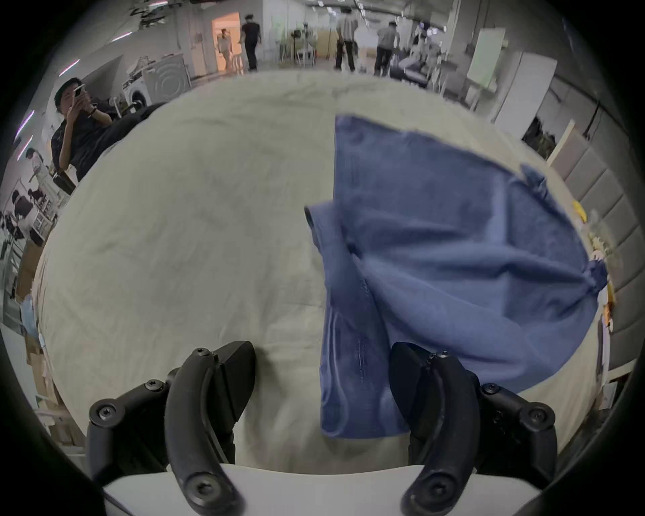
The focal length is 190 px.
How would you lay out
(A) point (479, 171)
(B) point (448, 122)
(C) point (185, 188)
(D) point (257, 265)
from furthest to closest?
(B) point (448, 122) → (A) point (479, 171) → (C) point (185, 188) → (D) point (257, 265)

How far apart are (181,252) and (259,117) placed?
226 mm

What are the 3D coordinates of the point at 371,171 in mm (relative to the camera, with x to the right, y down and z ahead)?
(46, -82, 165)

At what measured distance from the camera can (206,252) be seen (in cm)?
11.7

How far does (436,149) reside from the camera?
9.43 inches

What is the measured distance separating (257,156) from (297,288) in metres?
0.144

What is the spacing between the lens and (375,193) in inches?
6.54

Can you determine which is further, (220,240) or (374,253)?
(374,253)

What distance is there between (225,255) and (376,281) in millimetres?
114

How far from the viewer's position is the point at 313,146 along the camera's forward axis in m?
0.181

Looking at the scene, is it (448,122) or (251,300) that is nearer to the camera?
(251,300)

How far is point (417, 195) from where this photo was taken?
179 millimetres

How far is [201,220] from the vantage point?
0.129 meters

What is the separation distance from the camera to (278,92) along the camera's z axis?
11.61 inches

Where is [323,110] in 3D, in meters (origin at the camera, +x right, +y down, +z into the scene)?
(0.001, -0.232, 0.240)

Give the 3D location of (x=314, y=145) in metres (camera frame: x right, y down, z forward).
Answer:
(-0.009, -0.121, 0.182)

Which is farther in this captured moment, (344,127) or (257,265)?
(344,127)

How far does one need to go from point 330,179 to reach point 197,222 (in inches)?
4.61

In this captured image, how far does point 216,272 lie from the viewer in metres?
0.111

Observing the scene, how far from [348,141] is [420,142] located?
4.63 inches

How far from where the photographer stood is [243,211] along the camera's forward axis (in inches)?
5.30

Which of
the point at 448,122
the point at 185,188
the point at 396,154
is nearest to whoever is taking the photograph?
the point at 185,188

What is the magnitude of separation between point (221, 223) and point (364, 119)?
242 mm
